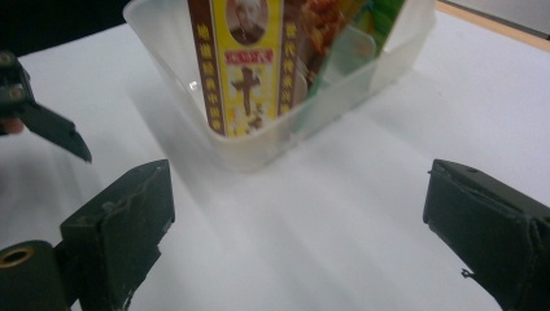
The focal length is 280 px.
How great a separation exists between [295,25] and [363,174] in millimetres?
120

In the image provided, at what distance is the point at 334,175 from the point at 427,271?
86mm

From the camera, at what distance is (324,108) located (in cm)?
21.7

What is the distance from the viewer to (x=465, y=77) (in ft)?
0.890

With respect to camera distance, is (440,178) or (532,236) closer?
(532,236)

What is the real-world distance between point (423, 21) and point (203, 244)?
268 millimetres

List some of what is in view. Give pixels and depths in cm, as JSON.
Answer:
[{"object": "upright yellow box", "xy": [244, 61], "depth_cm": 16.5}]

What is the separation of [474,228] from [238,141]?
0.438 ft

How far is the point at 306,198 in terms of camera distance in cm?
20.6

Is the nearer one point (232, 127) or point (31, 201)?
point (232, 127)

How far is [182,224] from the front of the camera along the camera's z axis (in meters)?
0.202

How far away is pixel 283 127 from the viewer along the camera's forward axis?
0.196 metres

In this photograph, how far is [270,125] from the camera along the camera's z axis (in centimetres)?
18.3

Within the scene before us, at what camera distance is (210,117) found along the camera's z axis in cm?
19.1

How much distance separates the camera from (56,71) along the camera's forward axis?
0.333m

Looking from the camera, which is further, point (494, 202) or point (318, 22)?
point (318, 22)

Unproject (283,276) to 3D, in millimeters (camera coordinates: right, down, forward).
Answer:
(6, 76, 176)

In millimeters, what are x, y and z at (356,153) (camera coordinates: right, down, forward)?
(66, -1, 227)
